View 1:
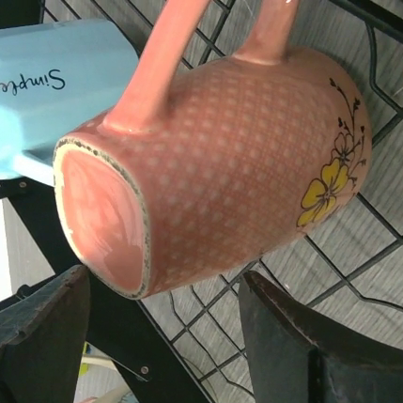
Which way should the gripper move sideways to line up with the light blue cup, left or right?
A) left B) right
A) left
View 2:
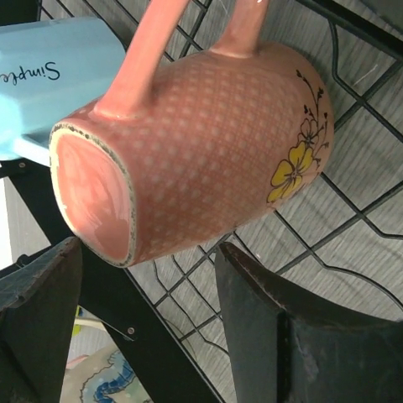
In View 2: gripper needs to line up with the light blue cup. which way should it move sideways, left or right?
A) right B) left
B) left
